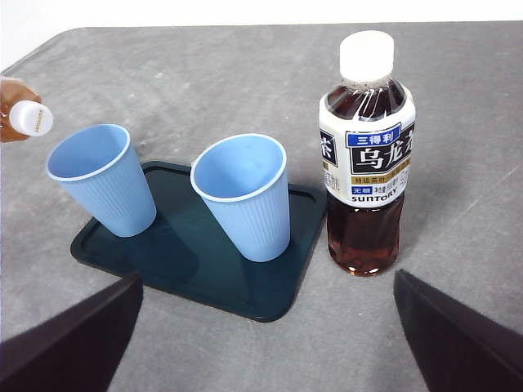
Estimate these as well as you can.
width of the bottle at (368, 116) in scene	57 mm.
